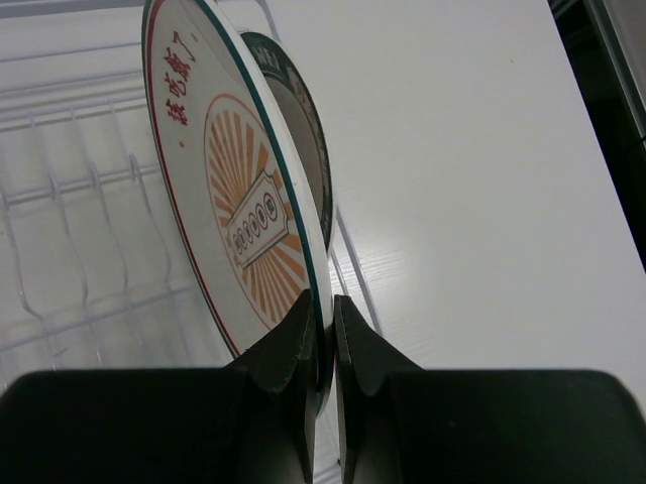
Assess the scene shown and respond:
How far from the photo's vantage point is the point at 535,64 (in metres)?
0.502

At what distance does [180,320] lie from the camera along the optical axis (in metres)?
0.337

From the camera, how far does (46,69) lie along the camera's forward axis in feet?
1.116

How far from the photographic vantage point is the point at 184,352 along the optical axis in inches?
13.13

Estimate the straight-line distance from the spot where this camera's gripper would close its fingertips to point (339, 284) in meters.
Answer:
0.232

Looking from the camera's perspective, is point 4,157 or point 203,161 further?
point 4,157

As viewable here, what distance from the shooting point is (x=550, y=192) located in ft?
1.550

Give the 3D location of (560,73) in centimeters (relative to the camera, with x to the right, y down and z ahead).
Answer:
(30.0, -22.7, 51.2)

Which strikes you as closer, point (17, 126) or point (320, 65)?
point (17, 126)

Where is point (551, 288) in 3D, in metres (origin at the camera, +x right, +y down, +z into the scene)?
(0.252, 0.048, 0.448)

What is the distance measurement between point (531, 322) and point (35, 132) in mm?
512

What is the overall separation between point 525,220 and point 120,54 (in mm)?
451

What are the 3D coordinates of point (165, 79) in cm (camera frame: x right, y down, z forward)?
(-8.4, -8.6, 20.1)

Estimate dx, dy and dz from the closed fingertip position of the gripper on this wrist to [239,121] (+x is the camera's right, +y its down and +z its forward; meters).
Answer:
(-0.035, -0.073, 0.014)

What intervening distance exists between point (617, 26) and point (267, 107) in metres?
0.792

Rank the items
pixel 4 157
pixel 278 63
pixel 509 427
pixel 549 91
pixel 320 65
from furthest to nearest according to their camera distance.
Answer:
pixel 549 91
pixel 320 65
pixel 4 157
pixel 278 63
pixel 509 427

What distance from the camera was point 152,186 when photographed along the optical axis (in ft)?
1.145

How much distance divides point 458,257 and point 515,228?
85 millimetres

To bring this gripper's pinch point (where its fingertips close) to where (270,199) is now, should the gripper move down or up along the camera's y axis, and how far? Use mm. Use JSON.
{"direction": "up", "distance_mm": 41}

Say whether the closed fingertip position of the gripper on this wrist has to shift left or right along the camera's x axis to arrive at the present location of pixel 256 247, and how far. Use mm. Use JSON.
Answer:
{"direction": "left", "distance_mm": 32}

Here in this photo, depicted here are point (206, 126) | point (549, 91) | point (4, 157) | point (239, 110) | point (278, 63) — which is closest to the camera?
point (239, 110)

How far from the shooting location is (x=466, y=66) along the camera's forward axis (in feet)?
1.543

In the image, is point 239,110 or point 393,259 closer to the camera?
point 239,110

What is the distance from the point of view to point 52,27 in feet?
1.139

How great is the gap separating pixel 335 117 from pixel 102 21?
0.232 metres

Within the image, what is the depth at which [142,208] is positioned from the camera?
1.126ft

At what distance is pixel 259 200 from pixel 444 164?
0.317 m
